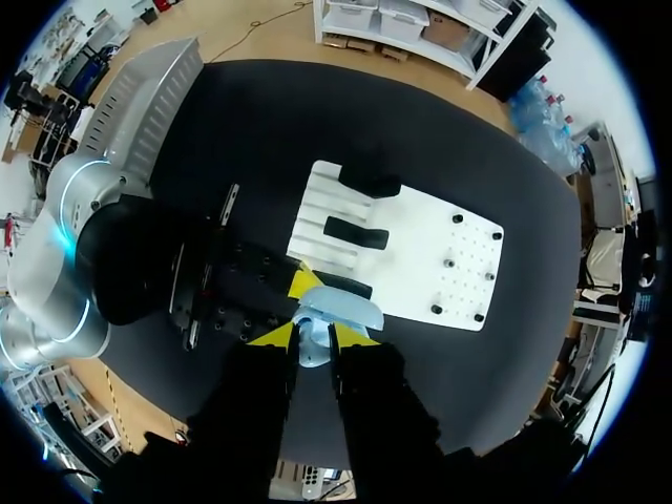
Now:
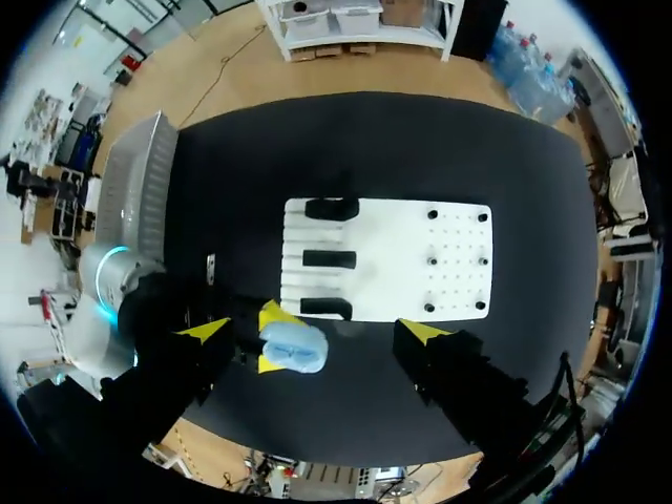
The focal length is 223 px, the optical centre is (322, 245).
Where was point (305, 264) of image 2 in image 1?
[325, 232]
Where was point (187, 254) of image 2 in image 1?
[175, 194]
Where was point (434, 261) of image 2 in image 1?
[449, 264]
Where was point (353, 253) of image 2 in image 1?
[385, 232]
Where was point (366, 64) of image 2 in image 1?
[395, 68]
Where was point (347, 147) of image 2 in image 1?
[389, 129]
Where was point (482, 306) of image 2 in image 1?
[480, 318]
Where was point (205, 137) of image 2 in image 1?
[234, 75]
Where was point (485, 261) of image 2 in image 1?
[491, 277]
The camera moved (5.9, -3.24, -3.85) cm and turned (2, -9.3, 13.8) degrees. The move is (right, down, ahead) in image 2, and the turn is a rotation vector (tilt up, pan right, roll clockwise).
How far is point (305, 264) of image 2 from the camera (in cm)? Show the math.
Match in image 1: (325, 232)
Lens distortion: small
Corrected for the turn = (325, 232) rotated by (-2, 9.3, -13.8) degrees = (359, 235)
Disparity in x = 359 - 305 = 54 px
Pixels from centre = 359 - 322 = 37 px
Depth = (focal length × move right - pixels from centre × move ahead) / disparity = (223 × 5.9 - 37 × (-3.85)) / 54 = (1315.7 - (-142.45)) / 54 = 1458.15 / 54 = 27.0 cm
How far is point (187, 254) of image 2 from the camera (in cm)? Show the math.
Match in image 1: (175, 194)
Lens distortion: too large to triangulate
Estimated depth ≈ 33.7 cm
